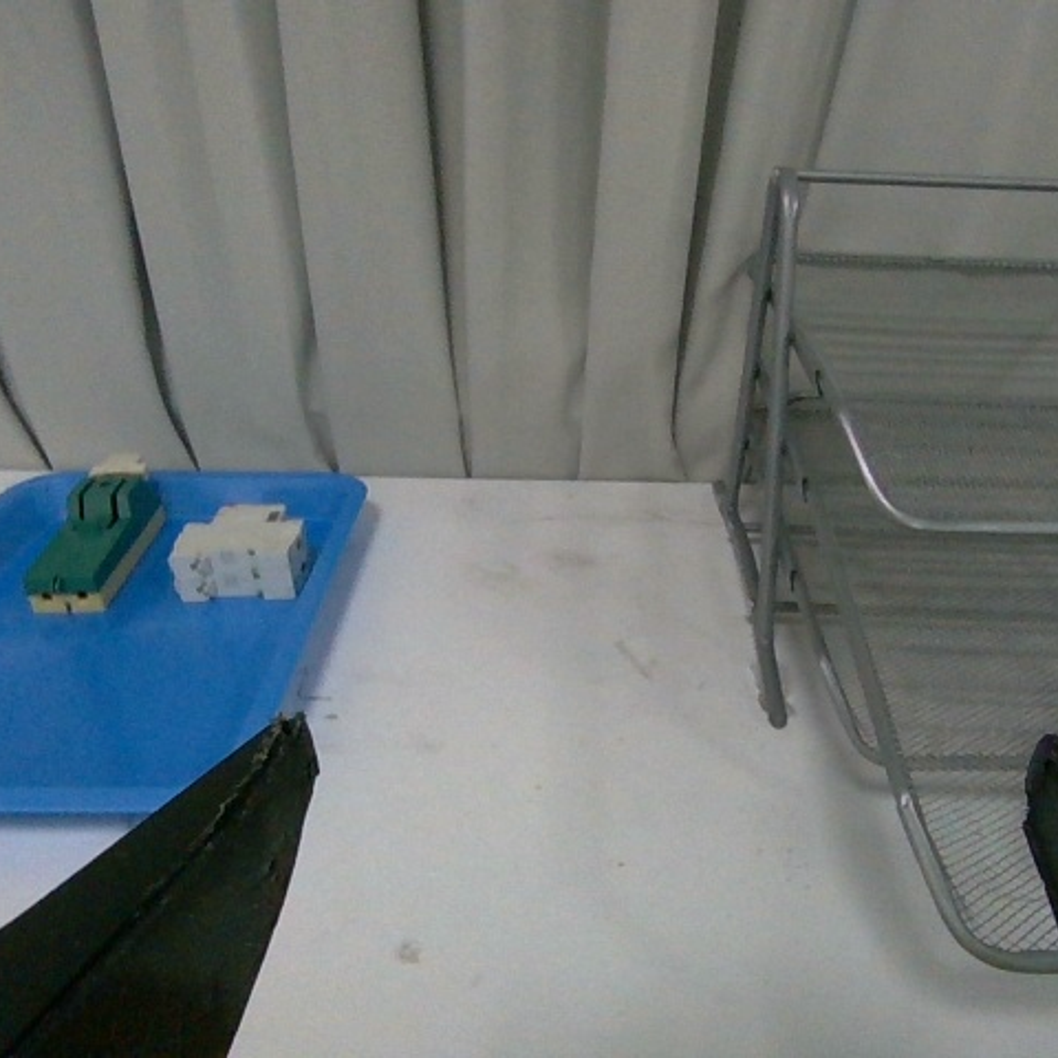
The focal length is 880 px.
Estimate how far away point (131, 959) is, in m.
0.067
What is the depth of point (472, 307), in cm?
64.0
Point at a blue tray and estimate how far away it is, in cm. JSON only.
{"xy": [36, 677], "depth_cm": 50.9}
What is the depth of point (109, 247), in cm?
61.3
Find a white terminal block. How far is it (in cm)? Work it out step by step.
Pixel: (247, 552)
Endpoints: (170, 554), (307, 550)
Apparent span = √((307 − 170)² + (554 − 550)²) = 137 px
True span ≈ 8.2 cm
Distance = focal length × true span ÷ apparent span = 880 × 8.2 ÷ 137 = 52.7 cm
